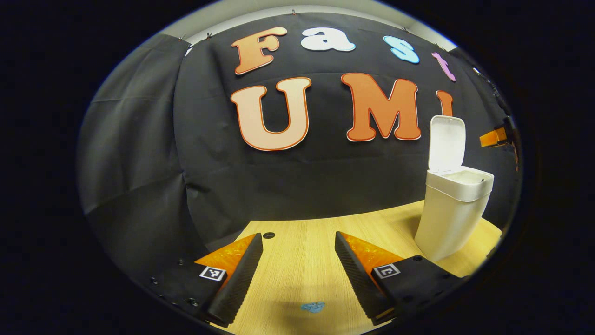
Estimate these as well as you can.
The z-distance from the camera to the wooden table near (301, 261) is 37.5 cm.
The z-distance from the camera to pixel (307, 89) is 49.3 cm.
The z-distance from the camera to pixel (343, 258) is 10.6 cm.
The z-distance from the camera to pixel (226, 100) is 55.0 cm.
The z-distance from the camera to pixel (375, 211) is 62.7 cm.
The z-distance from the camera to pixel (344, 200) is 61.7 cm.
